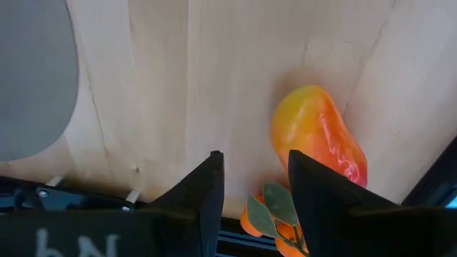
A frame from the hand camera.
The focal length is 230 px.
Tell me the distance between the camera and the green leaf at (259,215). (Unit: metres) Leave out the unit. 0.229
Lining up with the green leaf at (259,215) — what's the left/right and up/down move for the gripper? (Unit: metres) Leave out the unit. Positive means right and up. [0.021, -0.106]
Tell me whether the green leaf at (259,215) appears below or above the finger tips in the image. below
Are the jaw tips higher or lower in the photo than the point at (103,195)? higher
